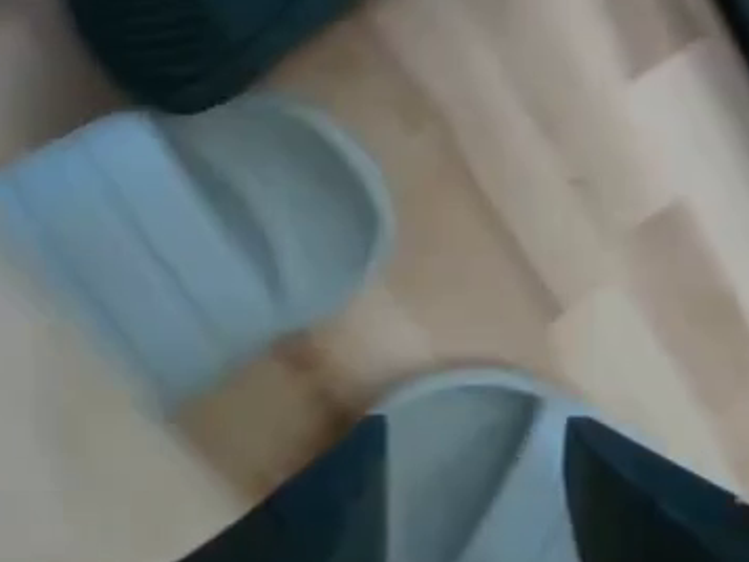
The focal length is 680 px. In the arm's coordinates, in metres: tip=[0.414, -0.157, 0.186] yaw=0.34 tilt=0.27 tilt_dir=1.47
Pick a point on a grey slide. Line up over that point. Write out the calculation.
Grey slide: at (483, 487)
Going straight down, the gripper lands at: (402, 319)
Gap right in the picture ≈ 0.032 m
Gap up in the picture ≈ -0.071 m
Picture right, in the arm's axes = (cos(yaw), sin(yaw)) = (cos(0.34), sin(0.34)) = (0.943, 0.333)
Picture up, in the arm's axes = (-sin(yaw), cos(yaw)) = (-0.333, 0.943)
Move = gap right × picture right + gap up × picture up = 0.032 × (0.943, 0.333) + (-0.071) × (-0.333, 0.943) = (0.054, -0.056) m
Target = tip + move = (0.414, -0.157) + (0.054, -0.056) = (0.468, -0.213) m
Distance to move = √(0.054² + (-0.056)²) = 0.078 m
Lined up already (within 0.02 m)? 0.078 ≥ 0.02, so no
